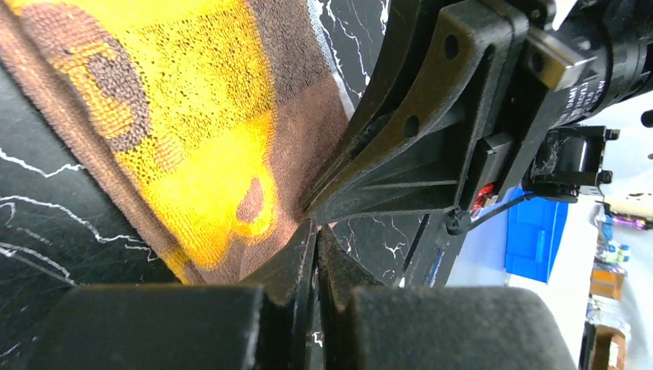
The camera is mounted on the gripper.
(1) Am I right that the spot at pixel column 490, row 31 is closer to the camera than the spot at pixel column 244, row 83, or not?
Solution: yep
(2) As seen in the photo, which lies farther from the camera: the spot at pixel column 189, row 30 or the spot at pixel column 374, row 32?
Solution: the spot at pixel column 374, row 32
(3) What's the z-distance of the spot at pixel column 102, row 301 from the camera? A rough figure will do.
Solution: around 33 millimetres
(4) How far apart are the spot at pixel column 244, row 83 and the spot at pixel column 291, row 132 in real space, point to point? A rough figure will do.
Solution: around 37 millimetres
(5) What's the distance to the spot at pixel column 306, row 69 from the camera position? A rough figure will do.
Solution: around 187 millimetres
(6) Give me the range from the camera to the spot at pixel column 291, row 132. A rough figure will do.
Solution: around 179 millimetres
